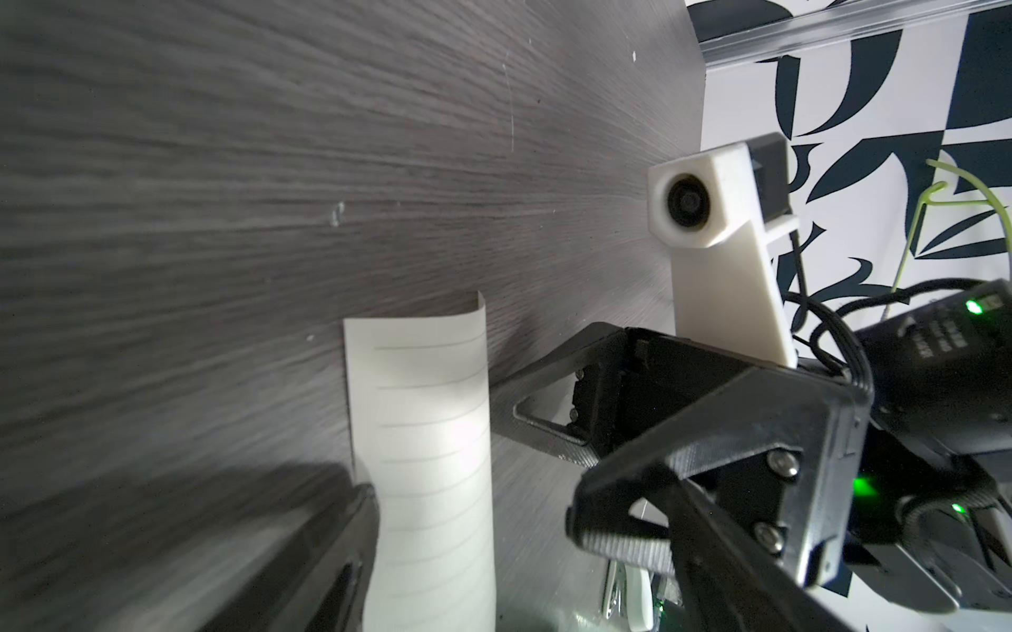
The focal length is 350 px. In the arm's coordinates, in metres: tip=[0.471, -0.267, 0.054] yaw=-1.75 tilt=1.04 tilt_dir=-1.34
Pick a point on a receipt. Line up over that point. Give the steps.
Receipt: at (422, 438)
Spot straight below the gripper: (448, 474)
Gap right in the image: about -0.007 m
Gap up in the image: about 0.013 m
Image right, in the arm's axes = (cos(yaw), sin(yaw)) = (cos(-1.75), sin(-1.75)) = (-0.178, -0.984)
Image up, in the arm's axes = (-sin(yaw), cos(yaw)) = (0.984, -0.178)
Move = gap right * image right + gap up * image up = -0.007 * (-0.178, -0.984) + 0.013 * (0.984, -0.178) = (0.014, 0.005) m
Goal = tip + move = (0.471, -0.267) + (0.014, 0.005) = (0.485, -0.262) m
Distance to move = sqrt(0.014^2 + 0.005^2) = 0.015 m
Lined up before moving (within 0.02 m)? 0.015 < 0.02, so yes
